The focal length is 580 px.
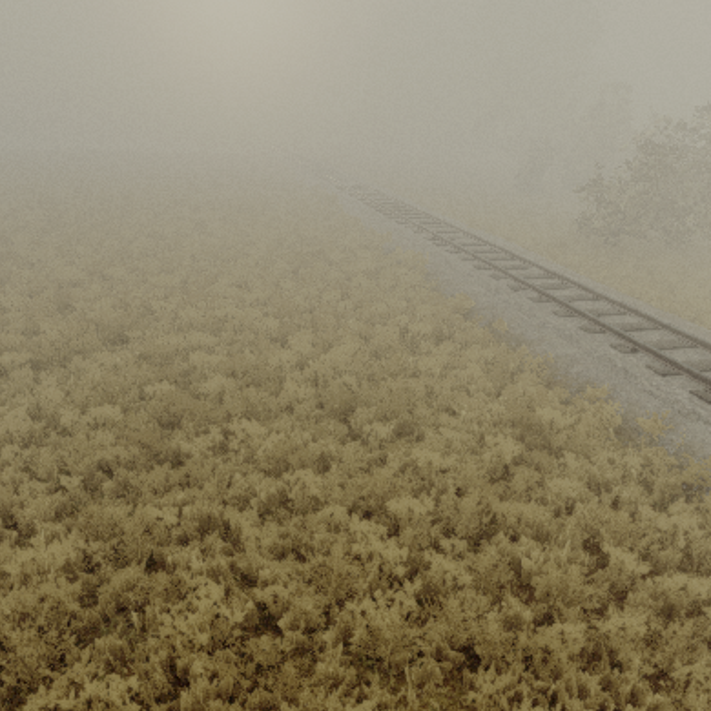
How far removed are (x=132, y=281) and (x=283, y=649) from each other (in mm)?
13867

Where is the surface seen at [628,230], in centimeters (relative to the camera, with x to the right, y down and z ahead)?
(1106, -503, 2304)

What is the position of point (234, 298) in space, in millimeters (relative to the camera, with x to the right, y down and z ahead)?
(-3231, -1532, 16117)

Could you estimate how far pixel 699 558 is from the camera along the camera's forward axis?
7.15m

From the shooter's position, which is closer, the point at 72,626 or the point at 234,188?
the point at 72,626

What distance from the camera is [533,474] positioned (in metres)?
8.30

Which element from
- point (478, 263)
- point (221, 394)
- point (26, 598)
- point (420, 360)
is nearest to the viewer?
point (26, 598)

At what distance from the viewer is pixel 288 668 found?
17.2 feet

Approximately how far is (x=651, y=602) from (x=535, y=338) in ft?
25.9

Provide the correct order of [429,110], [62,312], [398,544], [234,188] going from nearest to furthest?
[398,544], [62,312], [234,188], [429,110]

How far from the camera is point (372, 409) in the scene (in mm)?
10398

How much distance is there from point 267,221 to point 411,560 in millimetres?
22489

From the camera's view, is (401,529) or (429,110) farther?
(429,110)

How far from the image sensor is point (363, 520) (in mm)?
7395

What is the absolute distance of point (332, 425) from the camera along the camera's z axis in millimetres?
9978

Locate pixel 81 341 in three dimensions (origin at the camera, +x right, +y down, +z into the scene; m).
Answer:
(-5.64, -0.26, 12.53)

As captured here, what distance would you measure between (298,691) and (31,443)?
20.2ft

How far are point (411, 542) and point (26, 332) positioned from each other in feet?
35.1

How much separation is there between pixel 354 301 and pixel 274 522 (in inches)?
368

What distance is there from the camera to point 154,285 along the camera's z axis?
16968mm

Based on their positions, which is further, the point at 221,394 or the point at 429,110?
the point at 429,110
